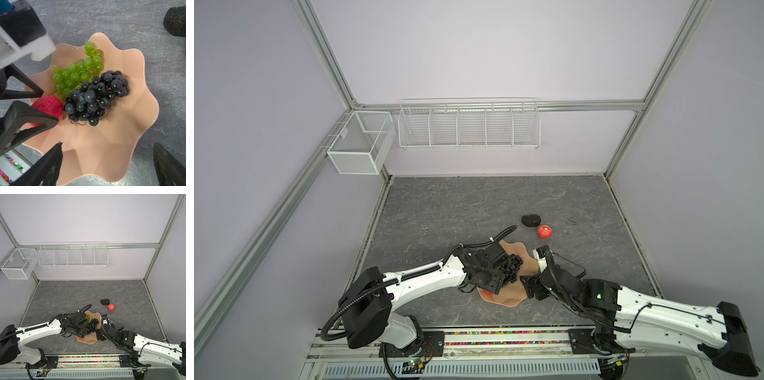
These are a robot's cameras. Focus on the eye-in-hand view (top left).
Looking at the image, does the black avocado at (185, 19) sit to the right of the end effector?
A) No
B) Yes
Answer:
B
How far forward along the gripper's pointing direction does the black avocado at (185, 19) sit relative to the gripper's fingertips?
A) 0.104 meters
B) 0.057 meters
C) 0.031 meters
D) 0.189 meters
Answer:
D
